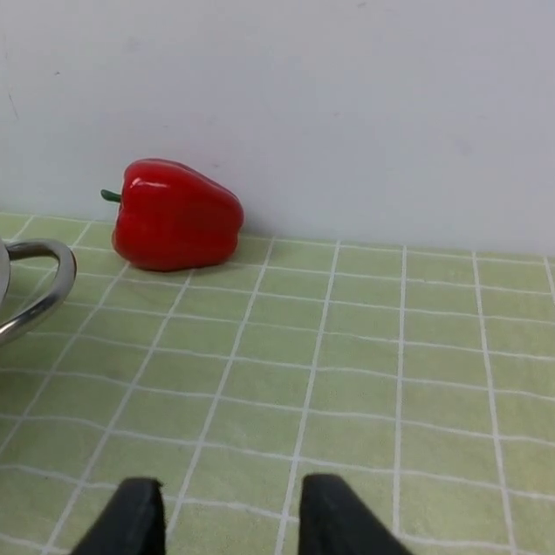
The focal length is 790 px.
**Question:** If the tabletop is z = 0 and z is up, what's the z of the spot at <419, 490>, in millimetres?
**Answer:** Its height is 0 mm.

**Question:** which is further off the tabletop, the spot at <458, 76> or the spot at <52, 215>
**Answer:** It's the spot at <458, 76>.

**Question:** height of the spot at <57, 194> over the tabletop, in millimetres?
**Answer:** It's 18 mm up.

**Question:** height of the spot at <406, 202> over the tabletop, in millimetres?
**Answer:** It's 33 mm up.

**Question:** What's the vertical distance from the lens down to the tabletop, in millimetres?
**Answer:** It's 263 mm up.

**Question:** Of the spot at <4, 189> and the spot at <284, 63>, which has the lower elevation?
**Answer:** The spot at <4, 189> is lower.

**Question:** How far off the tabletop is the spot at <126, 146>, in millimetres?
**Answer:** It's 62 mm up.

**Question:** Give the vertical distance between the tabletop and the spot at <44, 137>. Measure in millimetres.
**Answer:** It's 65 mm up.

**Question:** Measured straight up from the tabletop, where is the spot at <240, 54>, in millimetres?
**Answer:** It's 133 mm up.

